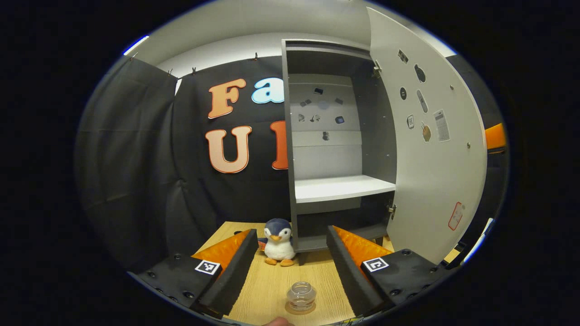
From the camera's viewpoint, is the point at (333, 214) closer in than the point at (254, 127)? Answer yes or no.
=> Yes
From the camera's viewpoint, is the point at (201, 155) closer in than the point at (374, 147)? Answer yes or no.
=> No
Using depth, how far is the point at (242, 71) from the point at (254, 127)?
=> 52.9 cm
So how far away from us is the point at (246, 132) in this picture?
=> 81.8 cm
